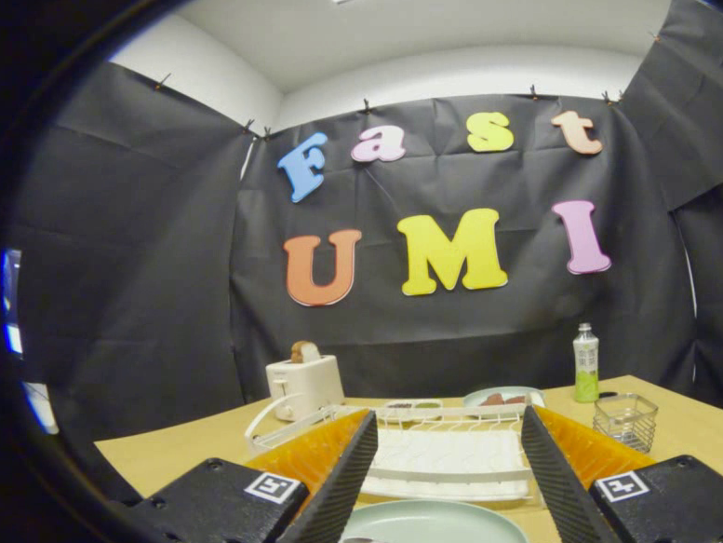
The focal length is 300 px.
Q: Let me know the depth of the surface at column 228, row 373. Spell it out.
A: One thousand eighty-two millimetres.
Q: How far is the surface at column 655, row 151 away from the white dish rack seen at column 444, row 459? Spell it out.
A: One thousand four hundred thirty-four millimetres.
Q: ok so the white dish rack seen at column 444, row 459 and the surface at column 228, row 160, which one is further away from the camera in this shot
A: The surface at column 228, row 160.
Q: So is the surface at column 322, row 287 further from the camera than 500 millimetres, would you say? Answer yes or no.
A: Yes.
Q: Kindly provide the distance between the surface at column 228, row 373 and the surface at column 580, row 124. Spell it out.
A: One thousand nine hundred fifty-one millimetres.
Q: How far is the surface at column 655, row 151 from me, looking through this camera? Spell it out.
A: Six hundred seventy-three millimetres.
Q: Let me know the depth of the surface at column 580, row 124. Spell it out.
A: Nine hundred twenty-nine millimetres.
